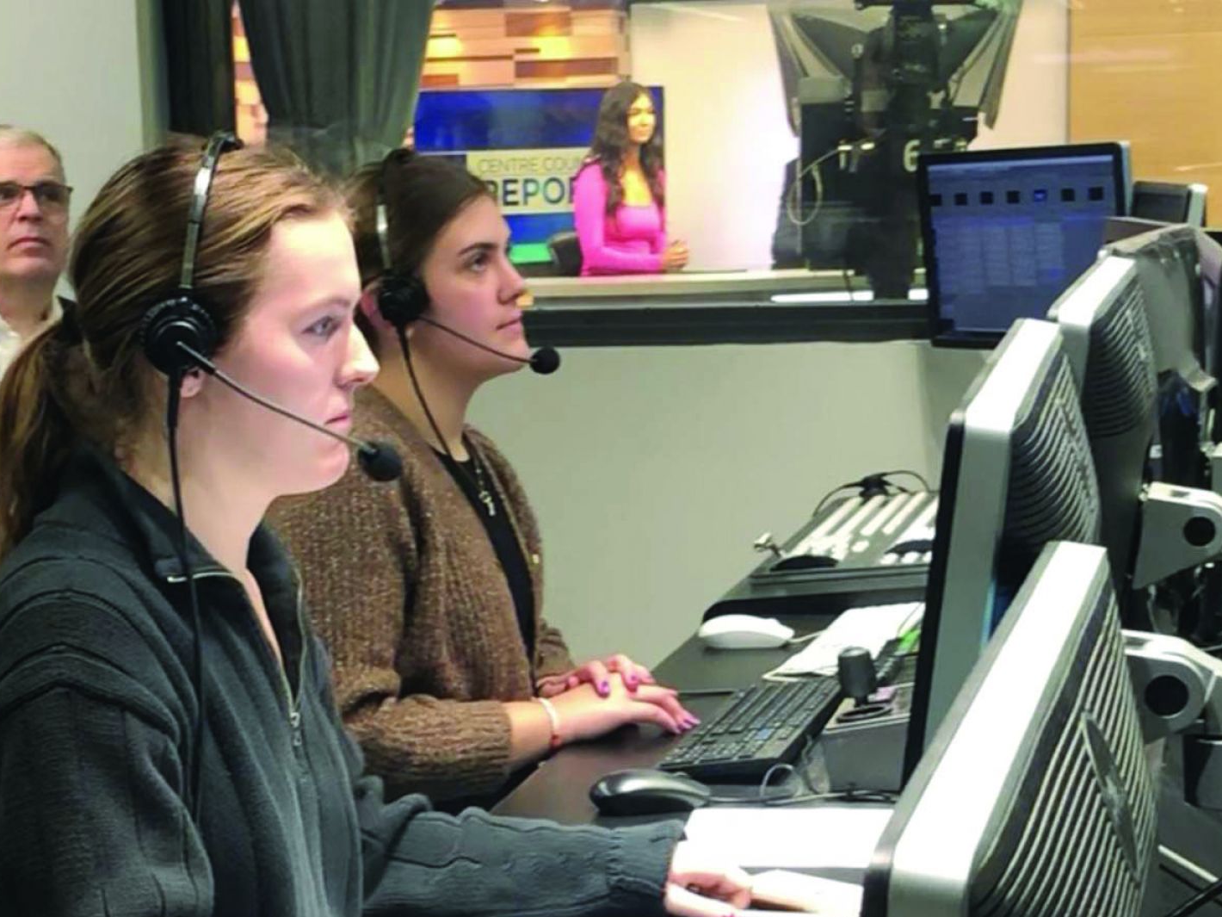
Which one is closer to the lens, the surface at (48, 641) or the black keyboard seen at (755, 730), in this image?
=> The surface at (48, 641), by the look of it.
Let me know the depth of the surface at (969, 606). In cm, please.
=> 188.4 cm, roughly.
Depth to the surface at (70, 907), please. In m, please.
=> Looks like 2.139 m.
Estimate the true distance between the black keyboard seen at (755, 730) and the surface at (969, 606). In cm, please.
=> It's about 107.8 cm.
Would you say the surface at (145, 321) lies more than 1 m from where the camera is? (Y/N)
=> Y
